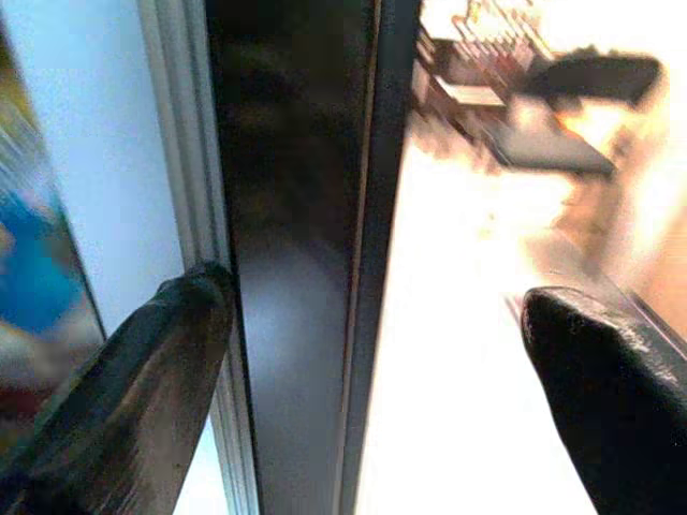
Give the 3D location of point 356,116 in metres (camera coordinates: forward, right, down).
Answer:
(0.080, 0.003, -0.025)

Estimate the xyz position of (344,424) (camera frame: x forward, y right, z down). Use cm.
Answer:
(14.0, 0.0, 5.5)

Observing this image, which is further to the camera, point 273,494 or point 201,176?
point 273,494

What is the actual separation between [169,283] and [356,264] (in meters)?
0.041

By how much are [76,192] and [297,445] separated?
0.321 feet

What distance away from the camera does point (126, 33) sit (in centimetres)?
7.2

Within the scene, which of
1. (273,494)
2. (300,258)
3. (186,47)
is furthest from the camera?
(273,494)

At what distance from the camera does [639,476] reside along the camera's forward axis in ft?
0.214

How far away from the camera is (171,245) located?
0.094m

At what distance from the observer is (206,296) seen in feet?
0.267

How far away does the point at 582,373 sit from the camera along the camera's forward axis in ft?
0.252

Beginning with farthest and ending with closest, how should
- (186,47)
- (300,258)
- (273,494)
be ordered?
1. (273,494)
2. (300,258)
3. (186,47)

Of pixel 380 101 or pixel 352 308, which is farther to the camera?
pixel 352 308

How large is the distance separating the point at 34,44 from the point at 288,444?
0.395ft

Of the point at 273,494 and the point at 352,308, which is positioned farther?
the point at 273,494

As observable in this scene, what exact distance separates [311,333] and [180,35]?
7.1cm

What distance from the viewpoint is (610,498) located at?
7.0 cm

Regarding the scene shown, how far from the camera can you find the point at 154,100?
0.082 metres

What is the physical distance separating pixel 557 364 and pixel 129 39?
9.6cm

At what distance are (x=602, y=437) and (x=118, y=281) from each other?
103 mm

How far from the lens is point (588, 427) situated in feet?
0.244

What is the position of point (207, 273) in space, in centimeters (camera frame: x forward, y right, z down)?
(9.1, -2.8, 0.4)

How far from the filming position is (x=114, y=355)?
0.208 ft
